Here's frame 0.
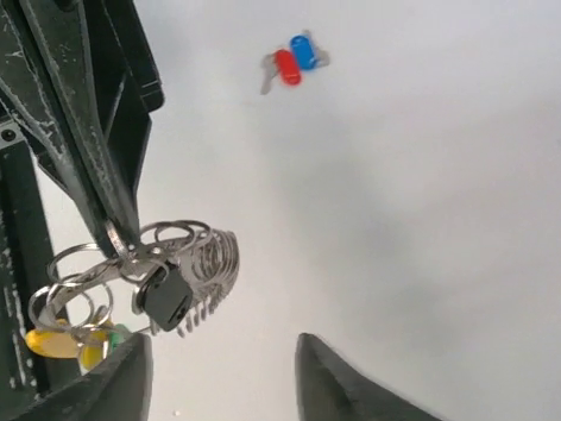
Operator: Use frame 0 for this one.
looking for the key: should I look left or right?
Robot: left
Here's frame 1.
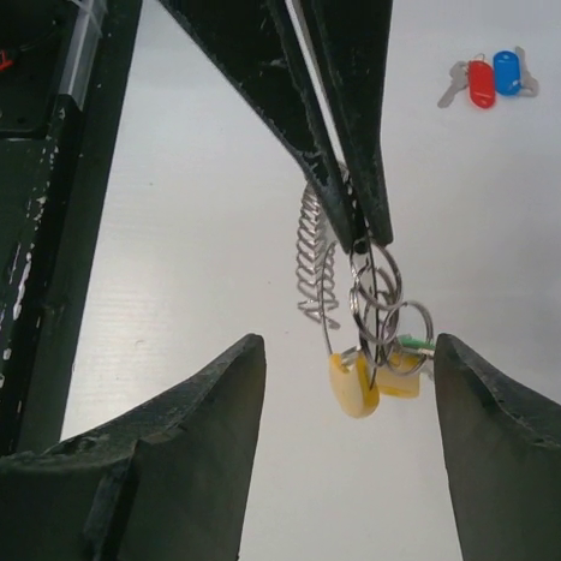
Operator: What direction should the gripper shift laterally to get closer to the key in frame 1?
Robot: right
